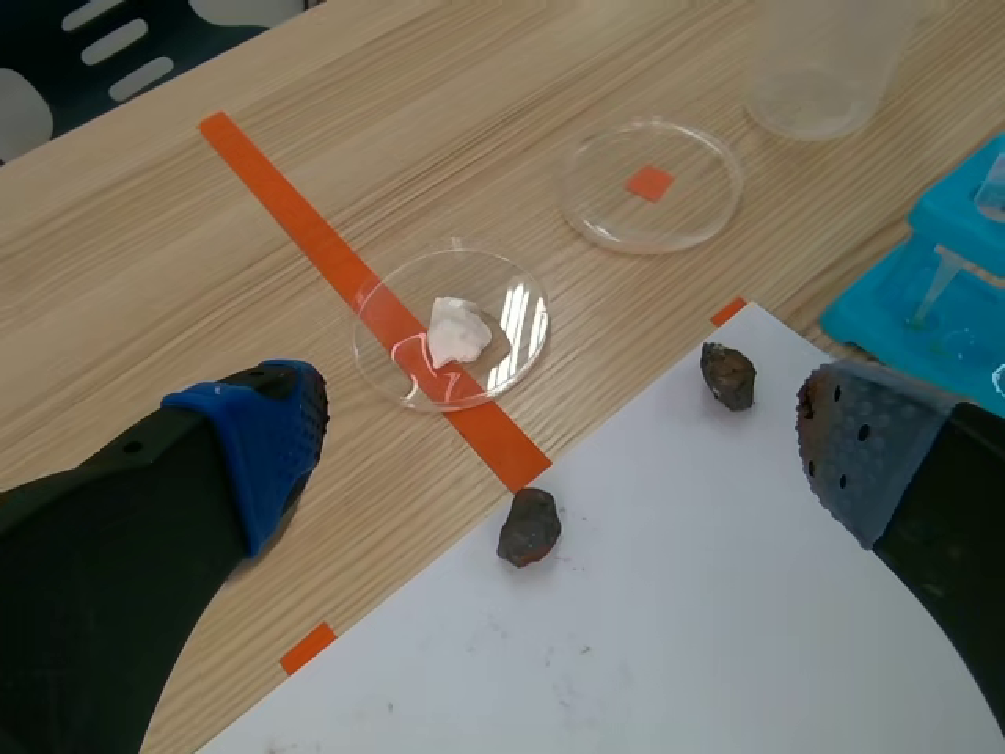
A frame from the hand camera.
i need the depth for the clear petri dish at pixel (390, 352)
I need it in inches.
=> About 11.0 inches from the camera.
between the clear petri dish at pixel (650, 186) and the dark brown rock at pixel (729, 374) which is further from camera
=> Looks like the clear petri dish.
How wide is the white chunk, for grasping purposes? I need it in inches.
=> 1.1 inches
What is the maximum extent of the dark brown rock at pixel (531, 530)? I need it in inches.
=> Roughly 1.1 inches at its longest.
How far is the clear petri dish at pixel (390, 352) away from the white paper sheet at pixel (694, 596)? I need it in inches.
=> Straight line: 6.3 inches.
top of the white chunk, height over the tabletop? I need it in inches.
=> It reaches 0.6 inches.
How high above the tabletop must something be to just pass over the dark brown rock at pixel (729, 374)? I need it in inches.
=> Its top is 0.8 inches up.
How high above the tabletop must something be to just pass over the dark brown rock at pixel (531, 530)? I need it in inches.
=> It reaches 0.8 inches.
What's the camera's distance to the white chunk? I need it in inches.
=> It's about 10.4 inches away.
